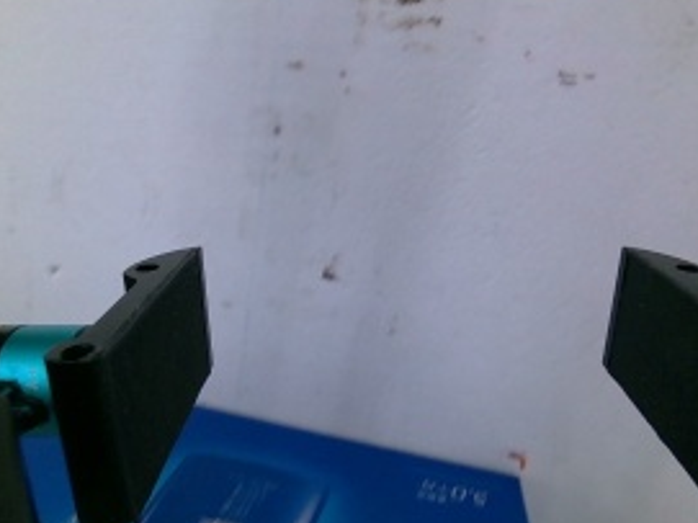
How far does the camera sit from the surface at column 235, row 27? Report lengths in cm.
27cm.
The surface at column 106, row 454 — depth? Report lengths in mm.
72mm.
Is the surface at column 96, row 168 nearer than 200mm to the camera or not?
No.
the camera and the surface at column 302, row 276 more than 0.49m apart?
No.
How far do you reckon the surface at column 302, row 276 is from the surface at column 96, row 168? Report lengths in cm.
12cm.
